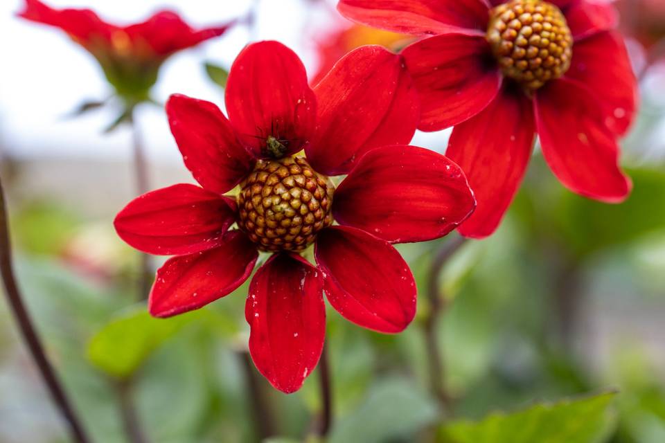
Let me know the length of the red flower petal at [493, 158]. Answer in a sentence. It's about 3.7 cm long.
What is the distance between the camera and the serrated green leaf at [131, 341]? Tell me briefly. Somewhere near 32.9 cm.
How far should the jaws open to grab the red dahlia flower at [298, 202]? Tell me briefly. Looks like 7.2 cm.
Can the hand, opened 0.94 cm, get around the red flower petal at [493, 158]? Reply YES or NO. NO.
